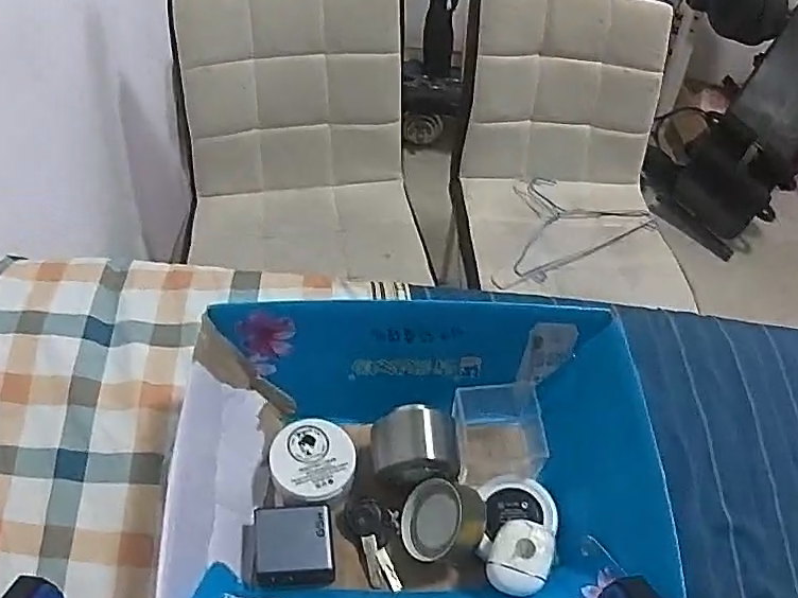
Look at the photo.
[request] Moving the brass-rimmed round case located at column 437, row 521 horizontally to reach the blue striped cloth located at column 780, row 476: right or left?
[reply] right
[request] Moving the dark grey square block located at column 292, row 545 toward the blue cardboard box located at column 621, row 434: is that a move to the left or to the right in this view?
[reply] right
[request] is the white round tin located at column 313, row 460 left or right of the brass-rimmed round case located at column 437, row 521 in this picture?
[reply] left
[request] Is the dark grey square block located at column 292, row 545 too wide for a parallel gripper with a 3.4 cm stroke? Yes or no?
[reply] Yes.
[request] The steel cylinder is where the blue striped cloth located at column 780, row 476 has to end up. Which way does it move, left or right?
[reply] left
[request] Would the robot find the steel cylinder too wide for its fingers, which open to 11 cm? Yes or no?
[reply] No.
